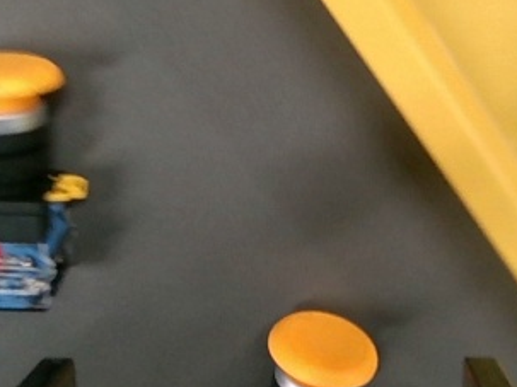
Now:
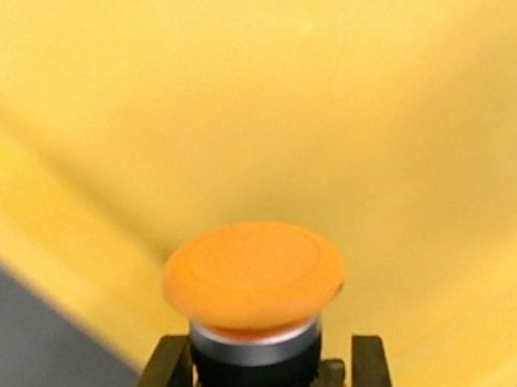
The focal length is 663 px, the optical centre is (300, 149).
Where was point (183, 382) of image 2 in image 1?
on the gripper
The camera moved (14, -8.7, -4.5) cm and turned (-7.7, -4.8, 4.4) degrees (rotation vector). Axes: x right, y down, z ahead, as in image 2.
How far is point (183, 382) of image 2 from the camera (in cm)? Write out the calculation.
Same point in image 1: it moves with the camera, so can't triangulate
Depth by eye ≈ 14.8 cm
